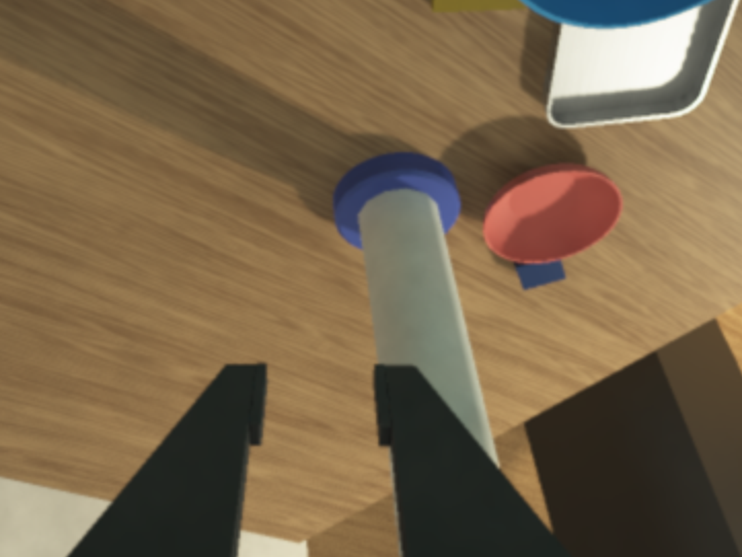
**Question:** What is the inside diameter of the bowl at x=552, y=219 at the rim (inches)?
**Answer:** 3.7 inches

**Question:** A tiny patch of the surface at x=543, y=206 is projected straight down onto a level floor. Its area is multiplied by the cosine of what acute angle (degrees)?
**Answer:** 0°

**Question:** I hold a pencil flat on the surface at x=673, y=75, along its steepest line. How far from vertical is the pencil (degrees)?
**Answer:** 90°

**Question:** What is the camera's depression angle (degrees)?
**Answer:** 37°

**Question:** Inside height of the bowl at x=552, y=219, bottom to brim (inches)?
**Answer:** 0.9 inches

